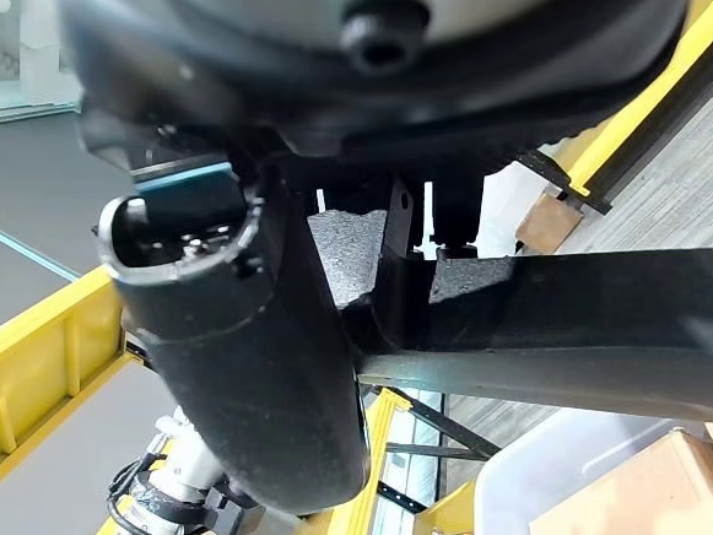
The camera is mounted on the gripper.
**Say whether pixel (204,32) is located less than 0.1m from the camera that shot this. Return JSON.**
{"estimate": true}

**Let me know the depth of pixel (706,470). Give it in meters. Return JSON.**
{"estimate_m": 0.384}

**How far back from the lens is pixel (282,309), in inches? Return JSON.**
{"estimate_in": 2.8}

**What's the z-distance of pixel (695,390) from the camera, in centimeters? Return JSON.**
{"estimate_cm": 8.6}

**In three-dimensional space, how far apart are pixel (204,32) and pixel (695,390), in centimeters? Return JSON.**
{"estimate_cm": 12.2}

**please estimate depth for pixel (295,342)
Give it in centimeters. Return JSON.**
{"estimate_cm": 7.7}

